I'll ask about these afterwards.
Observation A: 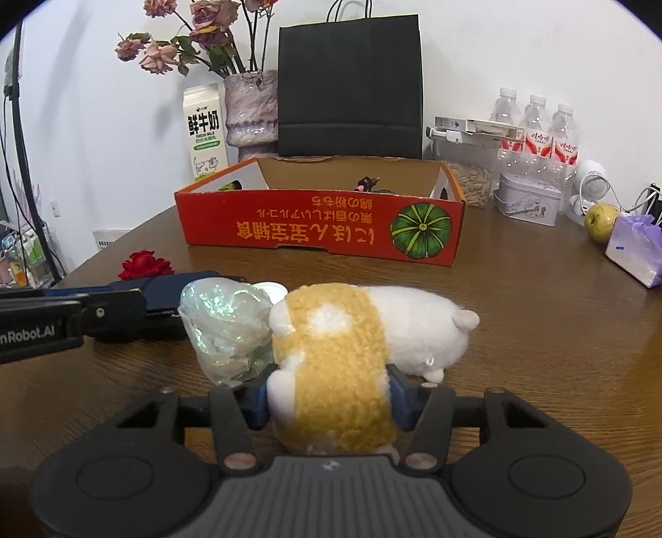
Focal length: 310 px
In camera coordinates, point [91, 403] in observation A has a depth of 0.16 meters.
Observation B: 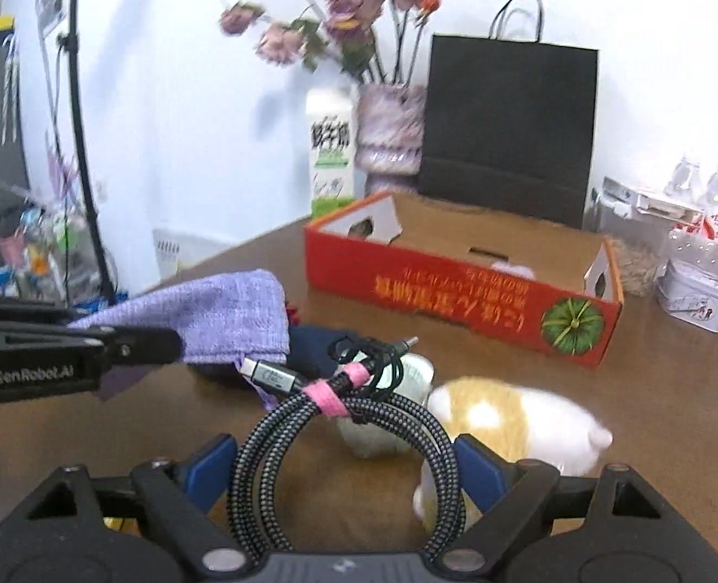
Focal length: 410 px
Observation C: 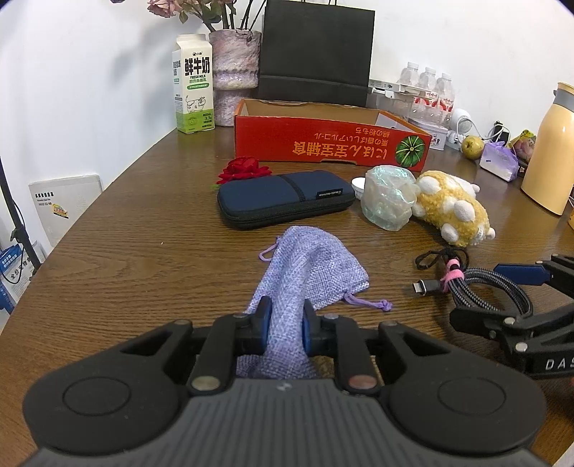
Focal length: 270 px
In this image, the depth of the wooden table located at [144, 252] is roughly 0.21 meters.
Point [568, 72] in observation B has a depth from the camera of 0.43 meters.
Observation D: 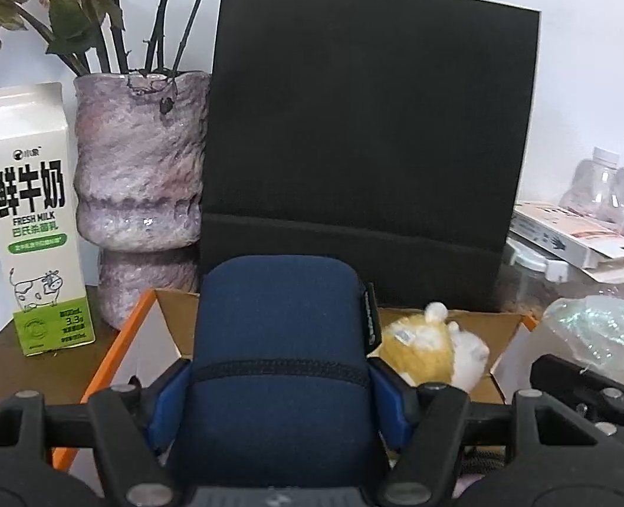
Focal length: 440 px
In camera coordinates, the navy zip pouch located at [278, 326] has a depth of 0.14 meters.
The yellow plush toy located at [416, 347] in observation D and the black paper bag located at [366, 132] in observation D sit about 0.16 meters from each other.
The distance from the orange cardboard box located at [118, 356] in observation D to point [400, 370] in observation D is 0.18 meters.
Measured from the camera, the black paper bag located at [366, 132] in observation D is 0.32 meters away.
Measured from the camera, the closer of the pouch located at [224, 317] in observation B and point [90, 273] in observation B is the pouch located at [224, 317] in observation B.
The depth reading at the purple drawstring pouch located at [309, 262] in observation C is 0.17 meters.
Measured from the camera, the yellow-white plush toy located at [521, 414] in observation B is 0.21 meters away.
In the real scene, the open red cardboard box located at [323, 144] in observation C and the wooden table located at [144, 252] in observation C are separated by 0.29 meters, point to point.
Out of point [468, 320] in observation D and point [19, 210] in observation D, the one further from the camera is point [468, 320] in observation D.
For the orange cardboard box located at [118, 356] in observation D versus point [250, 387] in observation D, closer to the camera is point [250, 387] in observation D.
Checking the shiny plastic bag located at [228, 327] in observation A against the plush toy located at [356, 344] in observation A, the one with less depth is the plush toy.
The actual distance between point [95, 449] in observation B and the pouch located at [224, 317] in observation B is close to 0.16 meters.
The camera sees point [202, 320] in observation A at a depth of 0.16 meters.
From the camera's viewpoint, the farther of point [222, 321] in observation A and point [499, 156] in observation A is point [499, 156] in observation A.
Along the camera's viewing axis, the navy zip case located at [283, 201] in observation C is 0.24 meters out.
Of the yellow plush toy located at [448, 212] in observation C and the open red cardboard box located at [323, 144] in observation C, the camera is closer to the yellow plush toy.
